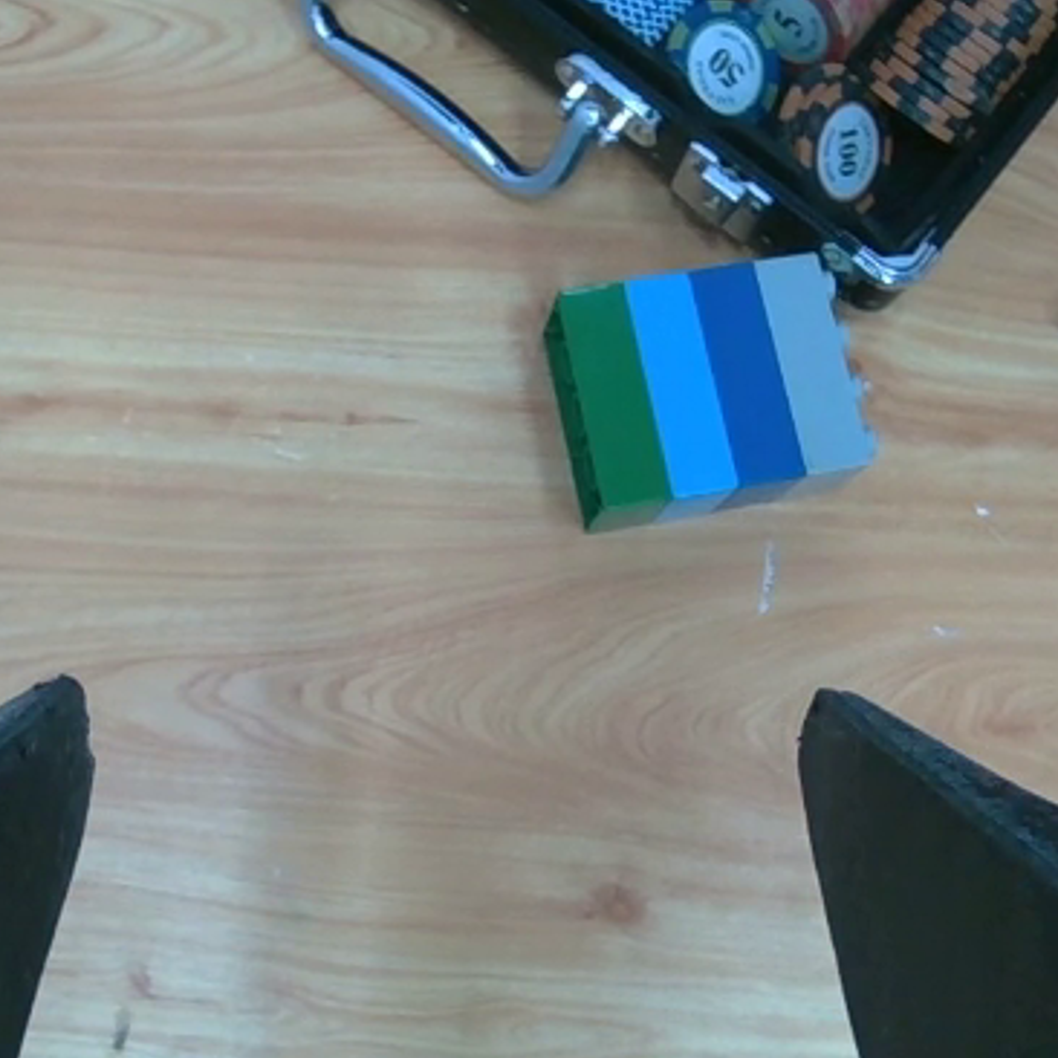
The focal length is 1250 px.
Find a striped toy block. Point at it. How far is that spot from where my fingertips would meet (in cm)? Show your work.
Where the fingertips would meet: pixel (444, 715), depth ≈ 14.9 cm
Striped toy block: pixel (700, 371), depth ≈ 34.6 cm
Ahead = object depth - fingertip depth = 34.6 - 14.9 = 19.7 cm
Right of the fingertips ≈ 6.9 cm
Down from the fingertips ≈ -7.2 cm
Straight-line distance = sqrt(ahead^2 + right^2 + down^2) = sqrt(19.7^2 + 6.9^2 + (-7.2)^2) = 22.1 cm
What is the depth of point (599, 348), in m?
0.345
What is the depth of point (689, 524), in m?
0.370
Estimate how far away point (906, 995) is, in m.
0.116
